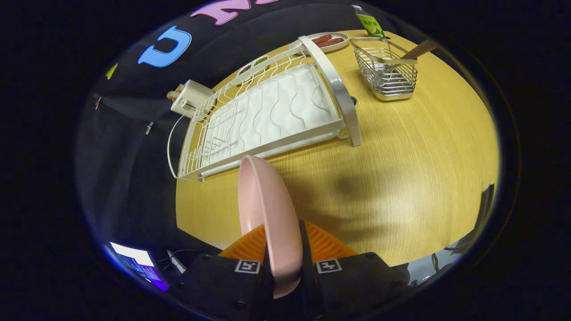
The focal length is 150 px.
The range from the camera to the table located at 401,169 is 150 millimeters.
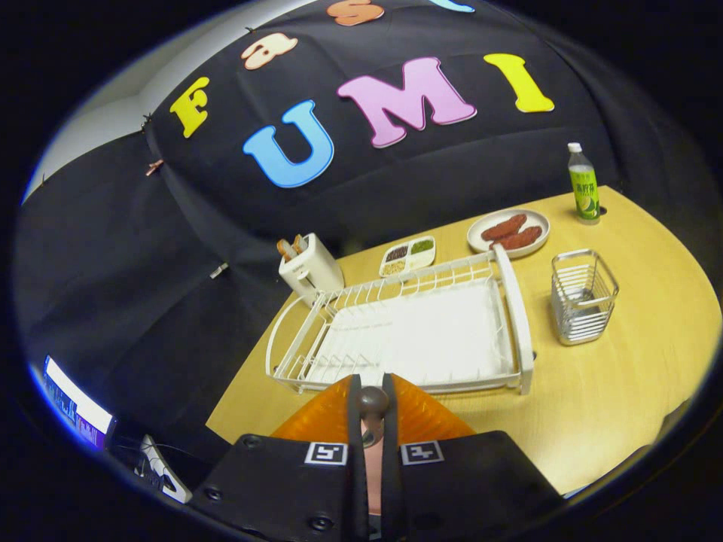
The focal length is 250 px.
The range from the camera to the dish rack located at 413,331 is 407 millimeters.
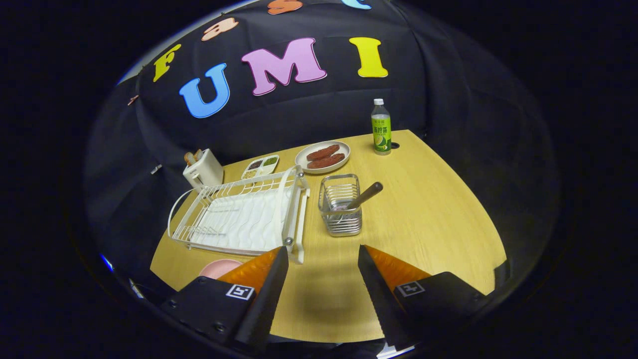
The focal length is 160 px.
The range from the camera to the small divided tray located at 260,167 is 631 millimeters.
